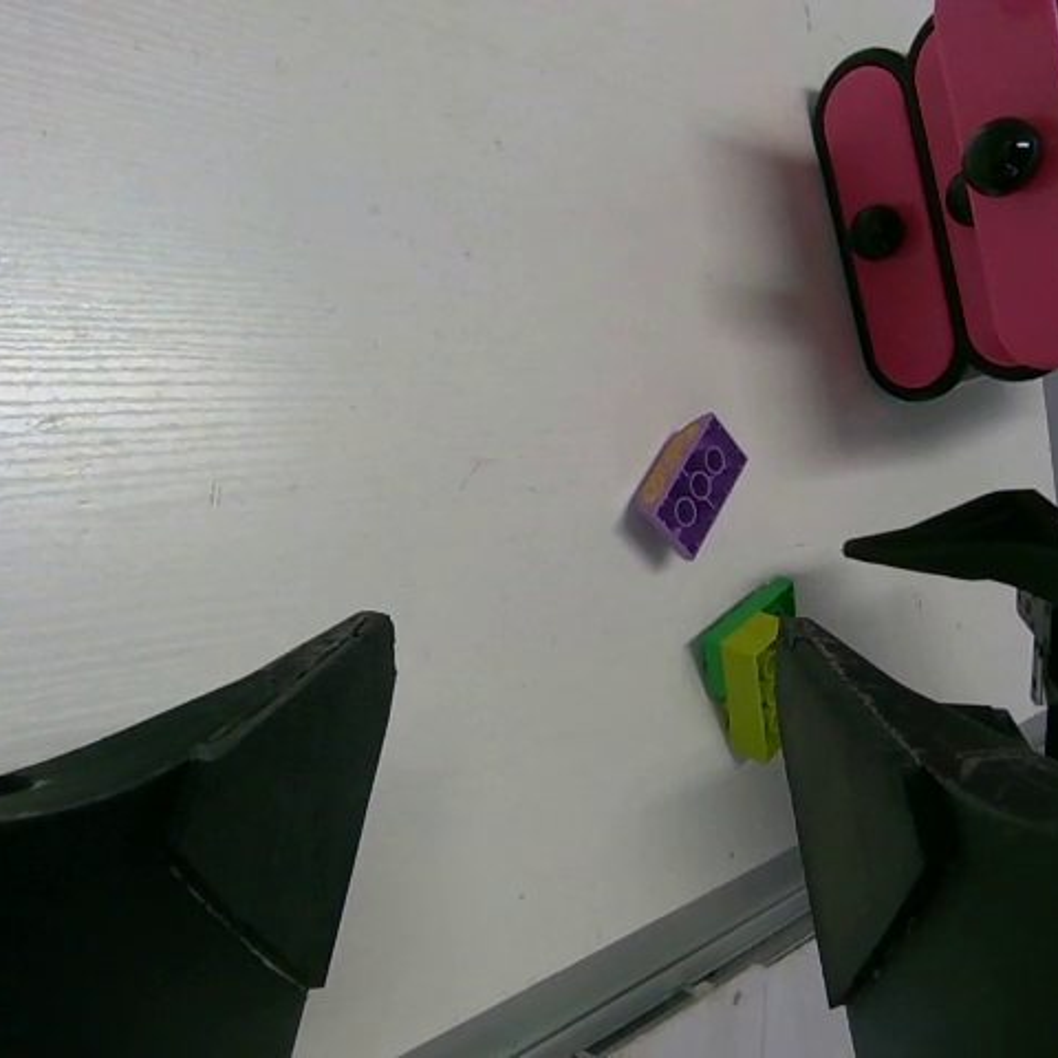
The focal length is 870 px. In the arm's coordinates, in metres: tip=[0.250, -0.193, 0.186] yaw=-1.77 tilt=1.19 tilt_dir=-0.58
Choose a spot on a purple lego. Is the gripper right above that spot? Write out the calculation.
Purple lego: at (691, 486)
Going straight down, the gripper lands at: (229, 650)
Offset right in the image ≈ 0.186 m
Offset up in the image ≈ 0.076 m
Image right, in the arm's axes = (cos(yaw), sin(yaw)) = (cos(-1.77), sin(-1.77)) = (-0.198, -0.980)
Image up, in the arm's axes = (-sin(yaw), cos(yaw)) = (0.980, -0.198)
Move = offset right * image right + offset up * image up = 0.186 * (-0.198, -0.980) + 0.076 * (0.980, -0.198) = (0.038, -0.197) m
New position = tip + move = (0.250, -0.193) + (0.038, -0.197) = (0.288, -0.390) m
Distance to move = sqrt(0.038^2 + (-0.197)^2) = 0.201 m
Lined up (within 0.02 m)? 0.201 >= 0.02, so no
